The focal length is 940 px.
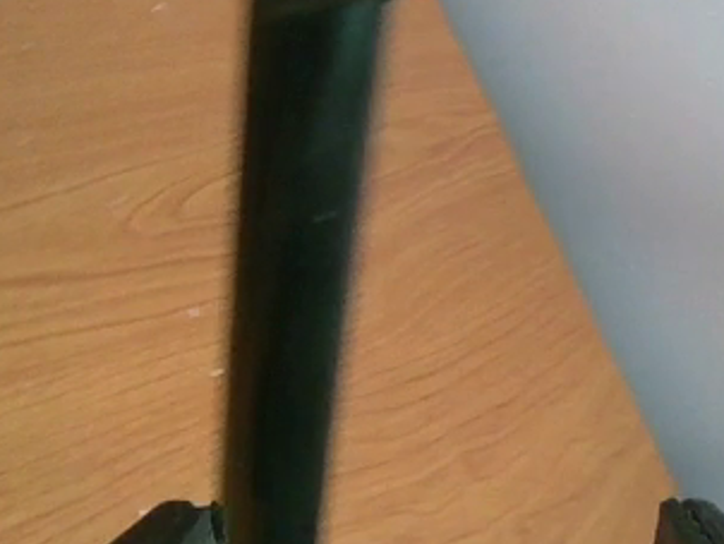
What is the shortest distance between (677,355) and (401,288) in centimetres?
25.4

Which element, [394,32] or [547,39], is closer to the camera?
[394,32]

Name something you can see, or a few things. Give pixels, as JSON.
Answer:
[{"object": "music stand", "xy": [291, 358]}]

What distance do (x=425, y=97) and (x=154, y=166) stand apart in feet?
0.73

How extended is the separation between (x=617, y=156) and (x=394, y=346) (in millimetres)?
258

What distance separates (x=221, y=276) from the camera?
0.36m

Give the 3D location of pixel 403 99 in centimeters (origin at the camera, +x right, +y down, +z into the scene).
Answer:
(2.4, -9.6, 51.7)

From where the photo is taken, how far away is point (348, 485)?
0.37m

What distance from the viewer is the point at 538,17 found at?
0.61 metres

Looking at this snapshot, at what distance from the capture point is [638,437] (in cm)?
57.6

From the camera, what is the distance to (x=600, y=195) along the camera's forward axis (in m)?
0.62

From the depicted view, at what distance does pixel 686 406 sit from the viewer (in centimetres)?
61.5

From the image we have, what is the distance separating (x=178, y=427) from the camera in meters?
0.32

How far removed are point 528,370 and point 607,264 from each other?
0.15 metres

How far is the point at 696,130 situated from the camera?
0.57 metres

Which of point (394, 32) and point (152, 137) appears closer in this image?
point (152, 137)

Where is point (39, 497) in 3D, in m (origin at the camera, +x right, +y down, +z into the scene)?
(-0.091, 0.064, 0.277)

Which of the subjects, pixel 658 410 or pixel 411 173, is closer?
pixel 411 173
